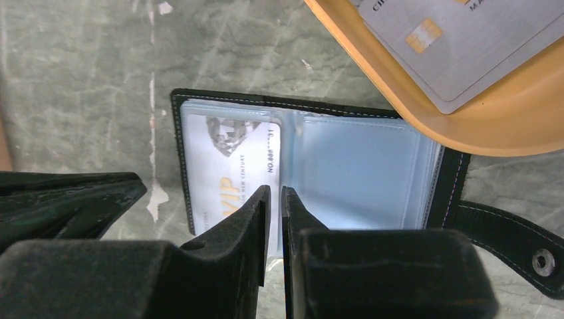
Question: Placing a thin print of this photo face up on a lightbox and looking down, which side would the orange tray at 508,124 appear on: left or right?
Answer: Right

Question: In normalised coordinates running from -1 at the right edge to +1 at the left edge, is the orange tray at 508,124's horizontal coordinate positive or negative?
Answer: Negative

